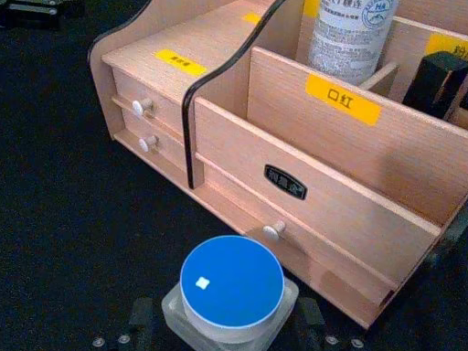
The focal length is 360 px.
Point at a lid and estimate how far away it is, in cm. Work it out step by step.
Position in the image: (231, 278)
Endpoints: (180, 281), (283, 281)
Size in pixels = 283 - 180 = 103 px
True size ≈ 5.2 cm
Distance from the camera = focal length · true size / size in pixels = 360 · 5.2 / 103 = 18.2 cm
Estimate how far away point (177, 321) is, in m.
0.195
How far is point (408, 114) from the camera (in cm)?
19.5
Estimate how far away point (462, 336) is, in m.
0.214
